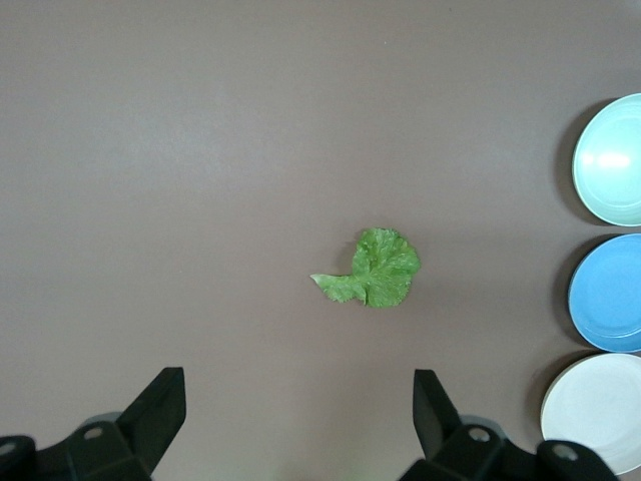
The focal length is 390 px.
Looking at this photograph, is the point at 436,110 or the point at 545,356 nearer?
the point at 436,110

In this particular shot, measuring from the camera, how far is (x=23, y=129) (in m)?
0.586

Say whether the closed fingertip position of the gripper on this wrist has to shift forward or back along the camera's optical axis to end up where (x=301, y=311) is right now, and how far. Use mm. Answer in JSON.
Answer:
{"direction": "forward", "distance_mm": 473}

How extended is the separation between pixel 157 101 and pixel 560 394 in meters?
0.810

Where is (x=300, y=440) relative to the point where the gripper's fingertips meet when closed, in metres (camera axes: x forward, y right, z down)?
(0.508, -0.029, 0.278)

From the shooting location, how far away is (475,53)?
0.581 metres

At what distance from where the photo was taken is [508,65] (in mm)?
584

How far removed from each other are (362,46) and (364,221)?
0.863 feet

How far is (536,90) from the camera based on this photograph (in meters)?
0.591

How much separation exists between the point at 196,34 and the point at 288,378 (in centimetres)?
55.8

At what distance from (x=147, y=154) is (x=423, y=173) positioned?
428 millimetres

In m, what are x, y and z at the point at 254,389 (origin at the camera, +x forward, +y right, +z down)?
(0.657, -0.117, 0.245)

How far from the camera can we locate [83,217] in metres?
0.608

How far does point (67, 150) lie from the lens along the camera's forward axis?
0.592 metres

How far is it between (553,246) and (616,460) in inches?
15.58

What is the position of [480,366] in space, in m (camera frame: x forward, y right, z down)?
(0.658, 0.267, 0.207)

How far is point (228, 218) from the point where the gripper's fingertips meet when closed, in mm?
480

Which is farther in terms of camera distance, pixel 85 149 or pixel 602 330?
pixel 602 330

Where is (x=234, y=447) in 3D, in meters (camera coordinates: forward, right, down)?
(0.673, -0.155, 0.353)

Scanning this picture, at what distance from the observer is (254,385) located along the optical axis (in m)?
0.655

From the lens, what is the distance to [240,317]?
63.7cm

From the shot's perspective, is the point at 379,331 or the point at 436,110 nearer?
the point at 436,110

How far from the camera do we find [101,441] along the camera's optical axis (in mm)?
101

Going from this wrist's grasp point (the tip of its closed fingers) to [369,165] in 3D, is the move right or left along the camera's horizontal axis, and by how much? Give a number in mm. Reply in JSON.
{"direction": "right", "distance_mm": 81}

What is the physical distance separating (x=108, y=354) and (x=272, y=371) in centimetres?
27.5
